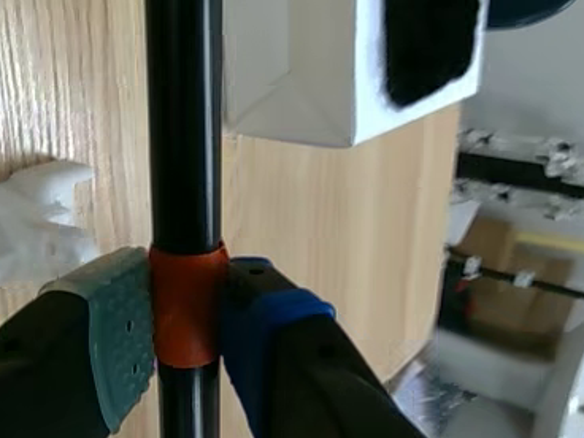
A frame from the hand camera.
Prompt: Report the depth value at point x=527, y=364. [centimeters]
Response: That's 219.9 centimeters.

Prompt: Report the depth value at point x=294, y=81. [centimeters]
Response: That's 30.1 centimeters.

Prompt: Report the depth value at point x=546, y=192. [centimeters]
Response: That's 178.0 centimeters.

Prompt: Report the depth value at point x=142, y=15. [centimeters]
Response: That's 27.6 centimeters.

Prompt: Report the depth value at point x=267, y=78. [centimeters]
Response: That's 31.1 centimeters.

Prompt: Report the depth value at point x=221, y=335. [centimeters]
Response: That's 10.4 centimeters.

